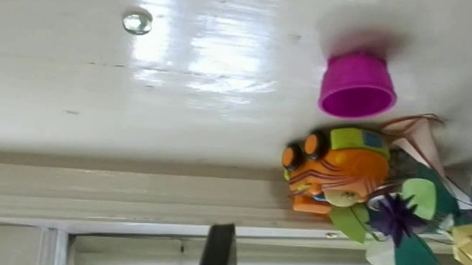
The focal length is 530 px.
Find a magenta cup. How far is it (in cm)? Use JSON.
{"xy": [355, 75], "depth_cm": 38.5}
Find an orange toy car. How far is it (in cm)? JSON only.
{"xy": [336, 166], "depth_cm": 52.6}
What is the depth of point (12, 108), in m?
0.485
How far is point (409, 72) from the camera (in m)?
0.432
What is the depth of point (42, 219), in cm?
59.8
